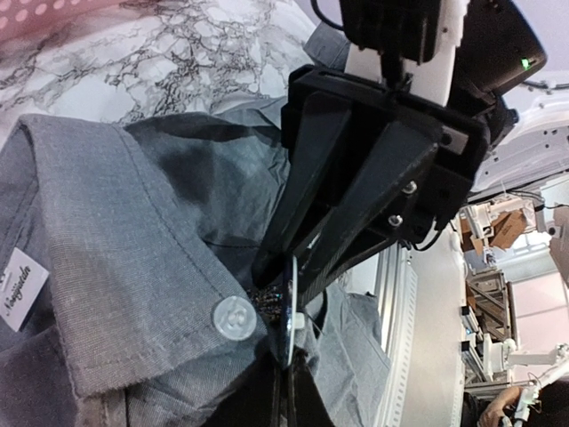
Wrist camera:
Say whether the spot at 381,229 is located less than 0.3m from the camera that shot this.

yes

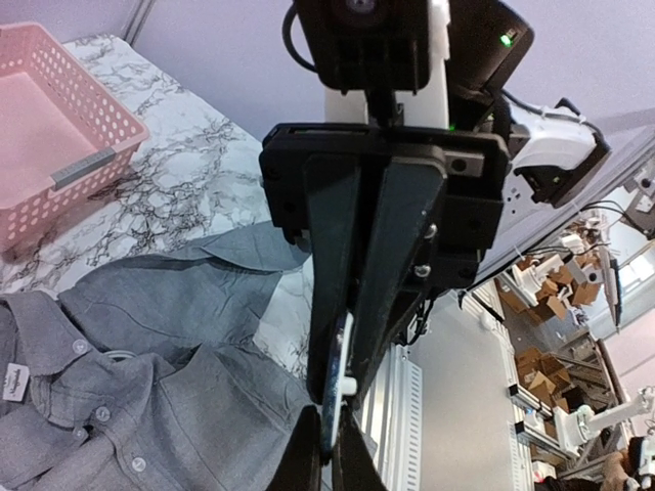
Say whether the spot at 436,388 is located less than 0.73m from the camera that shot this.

yes

